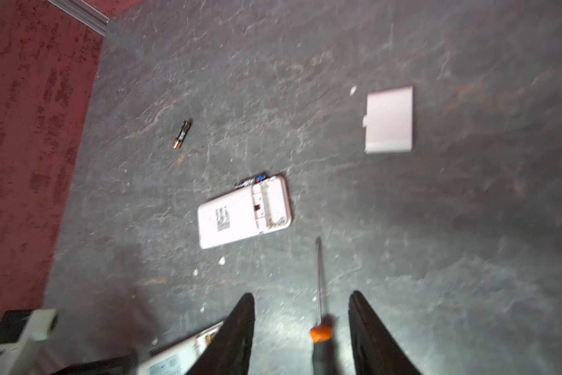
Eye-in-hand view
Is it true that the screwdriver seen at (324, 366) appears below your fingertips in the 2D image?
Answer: yes
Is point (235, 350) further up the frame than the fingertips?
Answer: no
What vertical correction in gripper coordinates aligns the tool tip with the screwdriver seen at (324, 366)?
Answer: down by 130 mm
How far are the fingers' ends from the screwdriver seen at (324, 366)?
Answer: 138 mm
